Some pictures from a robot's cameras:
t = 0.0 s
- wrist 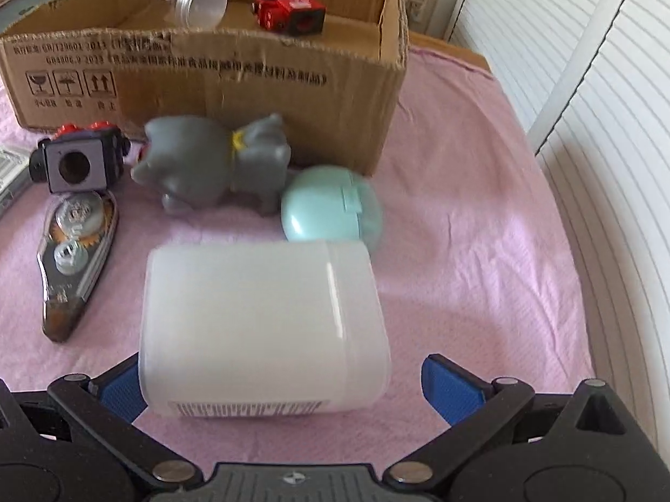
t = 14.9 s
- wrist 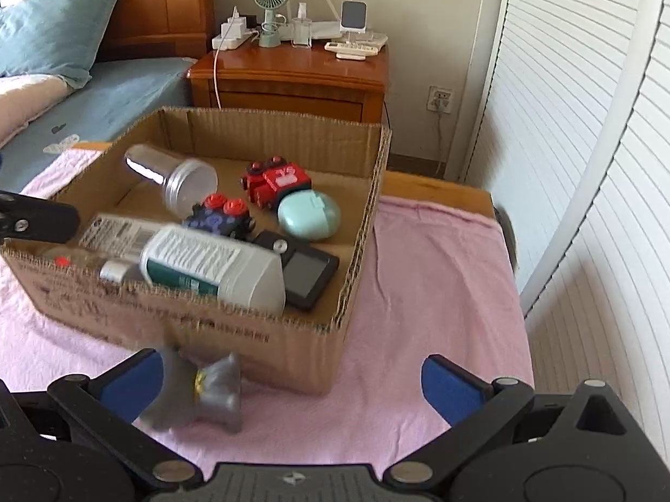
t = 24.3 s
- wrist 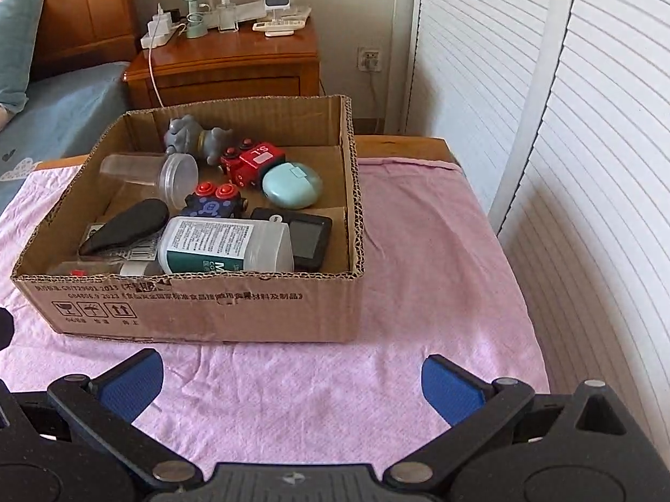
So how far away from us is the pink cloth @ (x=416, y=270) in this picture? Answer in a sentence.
It's about 330mm away.
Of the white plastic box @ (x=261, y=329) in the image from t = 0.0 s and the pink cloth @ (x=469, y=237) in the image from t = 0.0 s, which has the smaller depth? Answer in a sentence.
The white plastic box is nearer.
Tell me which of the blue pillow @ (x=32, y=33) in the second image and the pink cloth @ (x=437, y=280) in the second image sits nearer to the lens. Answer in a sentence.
I'd say the pink cloth.
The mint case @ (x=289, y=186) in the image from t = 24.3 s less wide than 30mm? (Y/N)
N.
